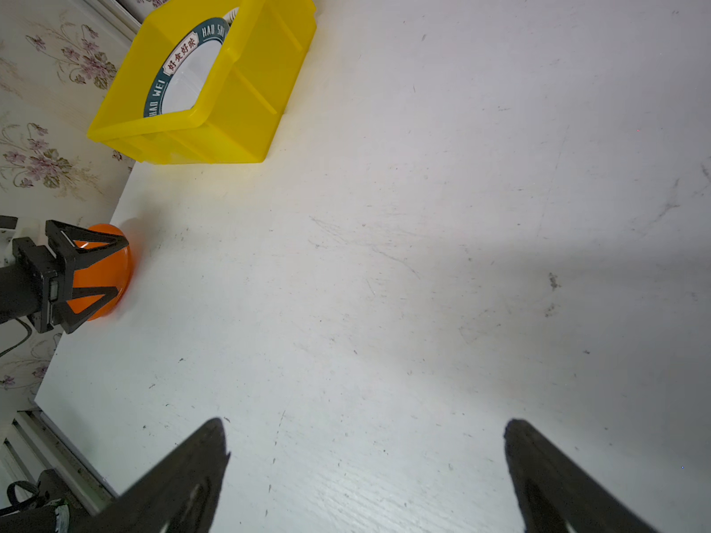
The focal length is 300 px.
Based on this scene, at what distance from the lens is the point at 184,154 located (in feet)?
1.491

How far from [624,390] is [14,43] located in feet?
3.056

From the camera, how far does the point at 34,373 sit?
22.49 inches

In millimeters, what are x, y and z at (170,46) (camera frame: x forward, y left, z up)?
(574, 351, 393)

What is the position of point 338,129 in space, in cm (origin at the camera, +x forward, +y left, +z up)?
(33.4, 1.8, 14.3)

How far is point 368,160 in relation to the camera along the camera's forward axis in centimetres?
29.8

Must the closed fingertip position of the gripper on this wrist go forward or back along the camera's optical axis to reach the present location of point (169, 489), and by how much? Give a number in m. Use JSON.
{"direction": "back", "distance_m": 0.018}

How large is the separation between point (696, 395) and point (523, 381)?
75 millimetres

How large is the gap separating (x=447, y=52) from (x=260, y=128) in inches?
8.92

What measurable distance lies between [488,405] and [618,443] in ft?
0.209

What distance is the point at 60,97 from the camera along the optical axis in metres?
0.584

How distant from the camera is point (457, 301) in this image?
21.5cm

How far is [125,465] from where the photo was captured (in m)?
0.351

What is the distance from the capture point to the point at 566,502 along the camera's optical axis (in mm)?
65

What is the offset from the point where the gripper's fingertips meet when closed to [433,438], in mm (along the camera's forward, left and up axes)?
(102, -51, -56)

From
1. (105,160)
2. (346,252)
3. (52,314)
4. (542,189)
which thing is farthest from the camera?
(105,160)

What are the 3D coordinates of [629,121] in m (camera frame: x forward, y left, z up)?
(0.192, -0.182, 0.090)

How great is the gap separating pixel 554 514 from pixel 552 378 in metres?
0.125

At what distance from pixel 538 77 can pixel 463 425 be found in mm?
253

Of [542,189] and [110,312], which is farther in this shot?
[110,312]

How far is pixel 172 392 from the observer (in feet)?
1.136

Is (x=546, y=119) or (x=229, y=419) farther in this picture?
(x=229, y=419)

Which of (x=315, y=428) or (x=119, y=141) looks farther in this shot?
(x=119, y=141)

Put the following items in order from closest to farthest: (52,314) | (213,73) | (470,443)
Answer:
(470,443)
(213,73)
(52,314)

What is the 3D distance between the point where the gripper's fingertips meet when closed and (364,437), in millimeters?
143

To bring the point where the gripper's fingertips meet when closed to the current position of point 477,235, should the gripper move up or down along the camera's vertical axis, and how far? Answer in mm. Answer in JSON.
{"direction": "up", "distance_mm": 71}

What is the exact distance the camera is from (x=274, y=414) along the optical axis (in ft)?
0.876
